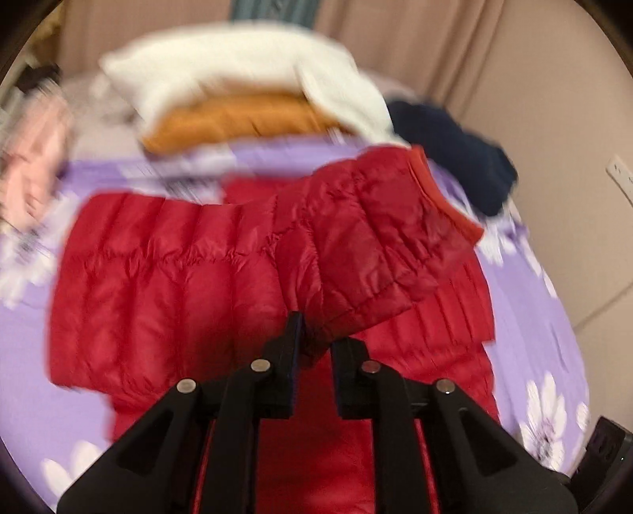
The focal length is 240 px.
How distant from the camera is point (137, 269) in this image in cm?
15.1

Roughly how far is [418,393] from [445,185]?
1.333ft

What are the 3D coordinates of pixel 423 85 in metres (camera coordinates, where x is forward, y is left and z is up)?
(0.908, -0.543, 0.884)

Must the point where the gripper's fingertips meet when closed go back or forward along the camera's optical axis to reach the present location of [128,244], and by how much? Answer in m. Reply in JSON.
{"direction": "forward", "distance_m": 0.024}

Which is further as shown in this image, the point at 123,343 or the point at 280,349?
the point at 123,343

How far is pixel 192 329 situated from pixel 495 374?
1.074ft

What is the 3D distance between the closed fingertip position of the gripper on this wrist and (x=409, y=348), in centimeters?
12.7

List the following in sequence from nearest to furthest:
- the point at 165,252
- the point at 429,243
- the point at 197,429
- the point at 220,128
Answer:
the point at 197,429, the point at 429,243, the point at 165,252, the point at 220,128

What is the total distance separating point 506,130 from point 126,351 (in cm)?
137.5

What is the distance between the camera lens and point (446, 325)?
23.1 centimetres

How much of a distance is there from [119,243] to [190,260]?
72mm

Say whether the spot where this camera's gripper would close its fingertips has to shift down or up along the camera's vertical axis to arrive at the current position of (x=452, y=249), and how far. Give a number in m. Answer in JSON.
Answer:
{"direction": "up", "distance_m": 0.039}

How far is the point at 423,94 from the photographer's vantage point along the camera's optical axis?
943 millimetres

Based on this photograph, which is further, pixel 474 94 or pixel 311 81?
pixel 474 94

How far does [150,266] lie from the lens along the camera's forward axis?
0.509 feet

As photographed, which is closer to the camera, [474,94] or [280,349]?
[280,349]

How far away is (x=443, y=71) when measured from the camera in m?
0.839

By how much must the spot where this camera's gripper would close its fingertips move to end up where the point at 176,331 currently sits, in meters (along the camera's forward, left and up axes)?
(0.009, 0.094, -0.013)

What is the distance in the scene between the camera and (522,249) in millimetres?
412

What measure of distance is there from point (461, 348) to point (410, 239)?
0.664 feet

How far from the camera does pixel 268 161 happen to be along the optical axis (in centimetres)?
30.2

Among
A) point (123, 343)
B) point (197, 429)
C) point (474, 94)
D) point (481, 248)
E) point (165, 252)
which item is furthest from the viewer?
point (474, 94)

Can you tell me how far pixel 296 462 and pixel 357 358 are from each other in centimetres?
11.6

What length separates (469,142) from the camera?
36.3 centimetres

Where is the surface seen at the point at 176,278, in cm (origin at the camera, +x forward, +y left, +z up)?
(15.7, 10.3, -1.3)

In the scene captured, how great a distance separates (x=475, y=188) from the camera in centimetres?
37.0

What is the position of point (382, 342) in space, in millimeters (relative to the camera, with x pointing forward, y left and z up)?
(210, -61, -76)
